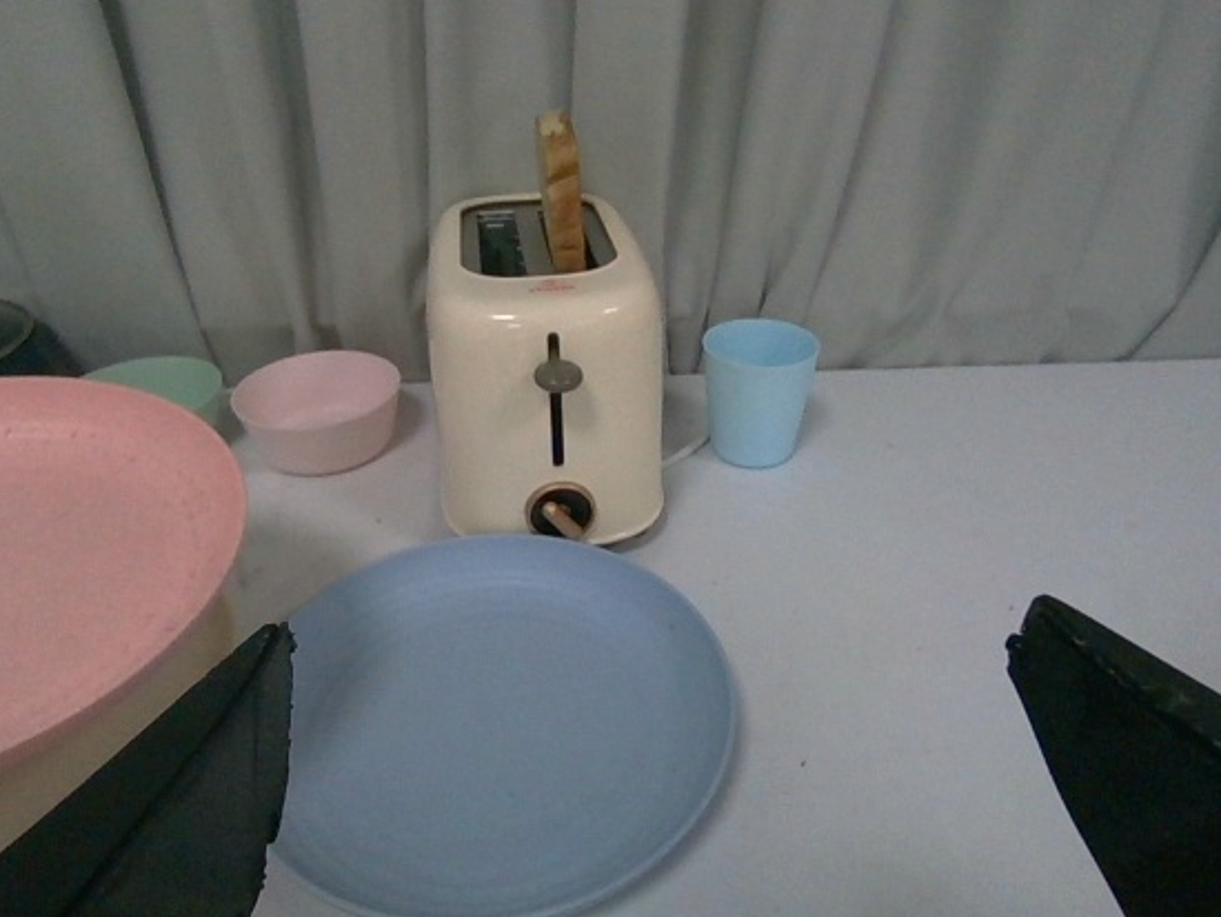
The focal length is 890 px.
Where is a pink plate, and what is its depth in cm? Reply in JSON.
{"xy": [41, 531], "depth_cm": 37.9}
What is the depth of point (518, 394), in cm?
46.0
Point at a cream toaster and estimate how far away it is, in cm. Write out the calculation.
Position in the image: (542, 354)
Edge pixels: (431, 368), (662, 368)
Apparent size = 662 - 431 = 231 px
Real size ~ 12.6 cm
Distance = focal length * real size / apparent size = 890 * 12.6 / 231 = 48.5 cm
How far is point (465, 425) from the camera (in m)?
0.480
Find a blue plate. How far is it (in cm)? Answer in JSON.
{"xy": [513, 724], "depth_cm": 41.7}
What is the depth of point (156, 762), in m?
0.076
